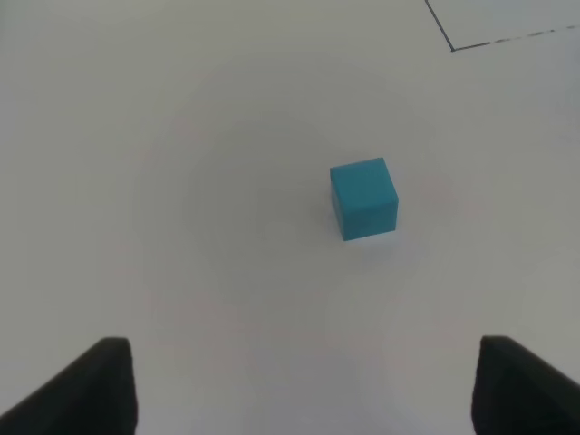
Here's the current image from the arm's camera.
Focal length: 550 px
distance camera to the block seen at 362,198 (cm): 38.2
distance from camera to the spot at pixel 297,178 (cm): 45.1
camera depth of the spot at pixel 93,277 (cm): 41.4
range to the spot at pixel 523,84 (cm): 48.5
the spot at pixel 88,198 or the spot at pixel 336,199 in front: spot at pixel 336,199
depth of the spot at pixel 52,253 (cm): 43.1
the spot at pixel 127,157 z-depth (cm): 48.3
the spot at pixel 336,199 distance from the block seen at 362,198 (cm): 2.1
